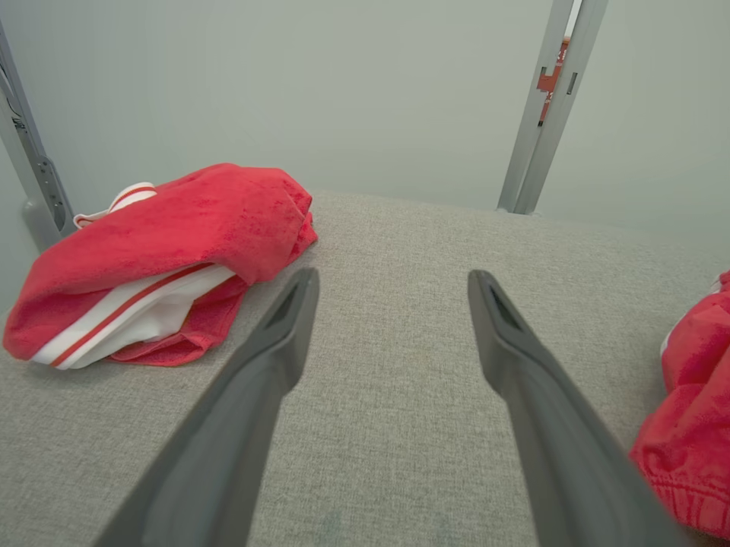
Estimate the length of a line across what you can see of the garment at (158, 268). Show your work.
Real size: about 15.9 cm
Edge pixels: (66, 368), (251, 168)
Size in the image = sqrt((251 - 66)^2 + (368 - 168)^2) = 272 px
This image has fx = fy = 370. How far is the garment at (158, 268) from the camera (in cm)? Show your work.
Distance from the camera = focal length * real size / size in the image = 370 * 15.9 / 272 = 21.6 cm
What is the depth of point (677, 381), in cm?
19.5
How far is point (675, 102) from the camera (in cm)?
61.0
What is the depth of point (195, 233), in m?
0.199
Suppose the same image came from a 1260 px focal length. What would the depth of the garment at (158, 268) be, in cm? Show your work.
Distance from the camera = focal length * real size / size in the image = 1260 * 15.9 / 272 = 73.7 cm
